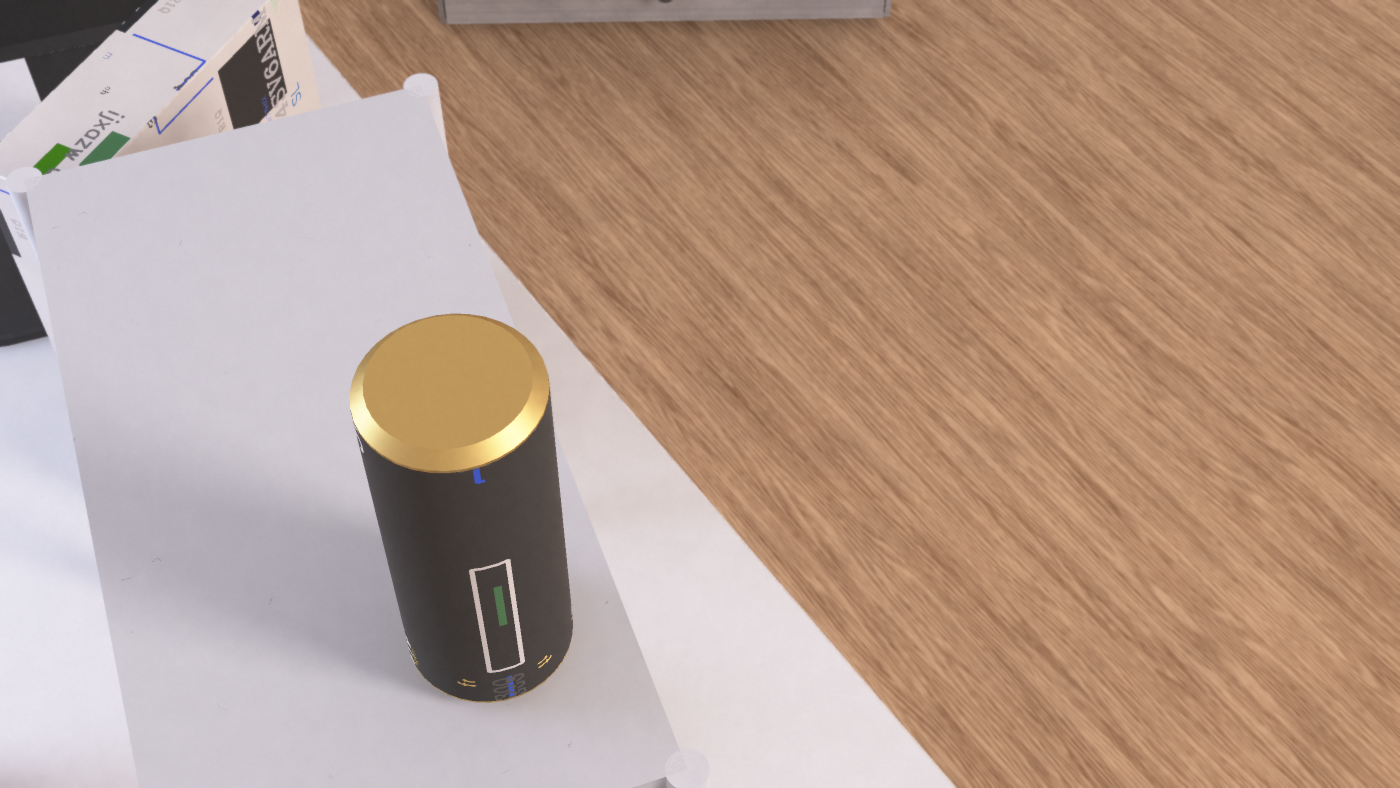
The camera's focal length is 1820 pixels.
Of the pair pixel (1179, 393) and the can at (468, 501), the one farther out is pixel (1179, 393).
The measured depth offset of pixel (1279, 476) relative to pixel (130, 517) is one hundred seventeen centimetres.
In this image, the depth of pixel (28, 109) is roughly one hundred twenty-one centimetres.
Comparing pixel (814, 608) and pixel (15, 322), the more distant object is pixel (814, 608).
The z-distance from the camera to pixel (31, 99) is one hundred twenty-one centimetres.
